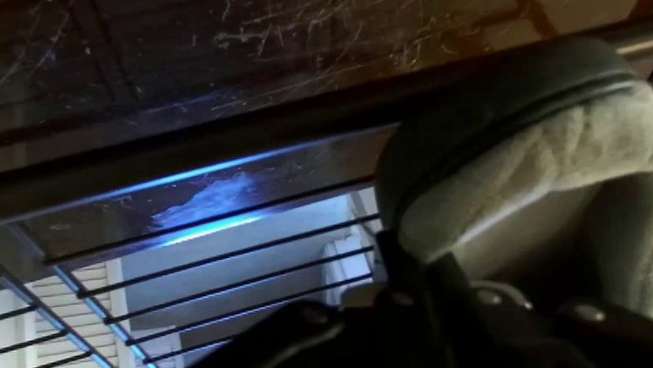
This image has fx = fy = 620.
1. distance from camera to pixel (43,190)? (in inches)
6.9 in
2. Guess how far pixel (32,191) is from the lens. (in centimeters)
17.6 cm
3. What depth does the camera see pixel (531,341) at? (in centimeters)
10.6 cm
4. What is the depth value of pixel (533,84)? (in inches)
5.7 in
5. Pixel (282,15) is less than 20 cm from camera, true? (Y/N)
N
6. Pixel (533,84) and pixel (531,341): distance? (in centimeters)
6.4 cm
